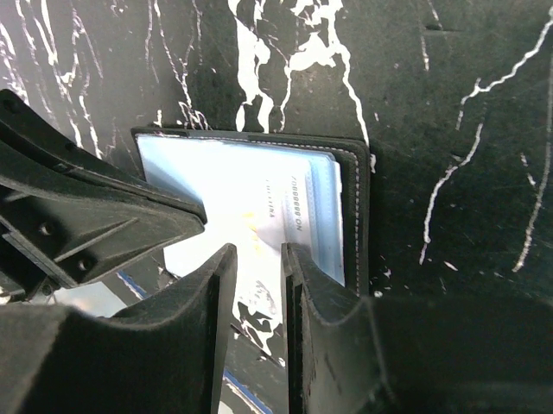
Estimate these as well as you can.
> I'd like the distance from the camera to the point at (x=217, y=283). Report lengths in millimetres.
100 mm
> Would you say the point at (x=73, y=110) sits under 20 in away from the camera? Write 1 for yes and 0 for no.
1
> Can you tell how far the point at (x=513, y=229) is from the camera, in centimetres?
10.2 cm
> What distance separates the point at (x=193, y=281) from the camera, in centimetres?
9.6 cm
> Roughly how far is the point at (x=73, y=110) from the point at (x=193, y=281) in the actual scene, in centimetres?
24.8 cm
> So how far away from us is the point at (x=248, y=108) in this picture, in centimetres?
15.0 cm
